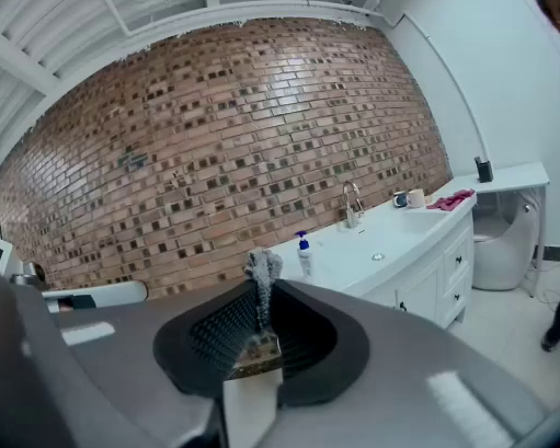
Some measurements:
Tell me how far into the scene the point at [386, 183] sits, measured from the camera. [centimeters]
95.3 cm

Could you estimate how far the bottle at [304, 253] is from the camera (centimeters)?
49.8 cm

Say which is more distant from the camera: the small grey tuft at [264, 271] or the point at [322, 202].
The point at [322, 202]

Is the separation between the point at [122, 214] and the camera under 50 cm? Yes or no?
No

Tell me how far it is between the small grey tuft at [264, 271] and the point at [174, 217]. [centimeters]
83.6 cm

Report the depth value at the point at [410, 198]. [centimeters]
79.5 cm

